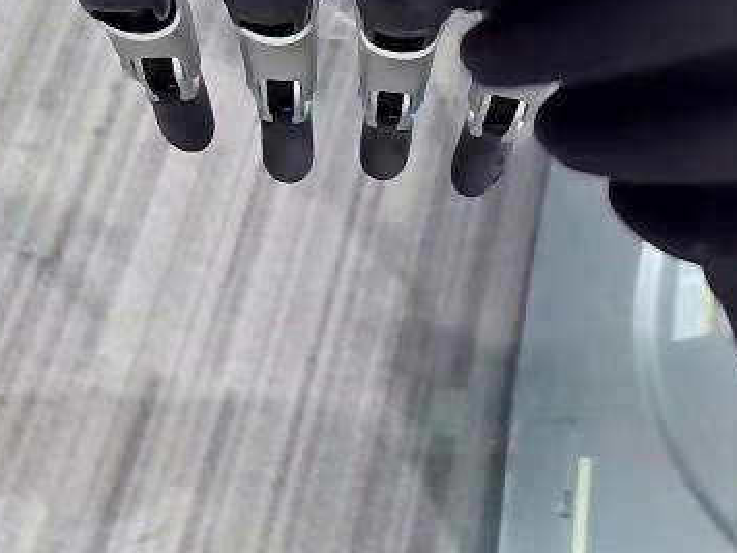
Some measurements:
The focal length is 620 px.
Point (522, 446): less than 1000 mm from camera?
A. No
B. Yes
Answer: B
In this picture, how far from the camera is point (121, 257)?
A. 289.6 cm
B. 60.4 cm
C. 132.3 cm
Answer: B
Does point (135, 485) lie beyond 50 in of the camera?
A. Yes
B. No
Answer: B
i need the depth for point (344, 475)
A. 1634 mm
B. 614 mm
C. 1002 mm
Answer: B
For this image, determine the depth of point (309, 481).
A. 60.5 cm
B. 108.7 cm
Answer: A
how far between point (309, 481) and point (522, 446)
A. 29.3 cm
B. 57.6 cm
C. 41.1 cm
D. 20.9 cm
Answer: D
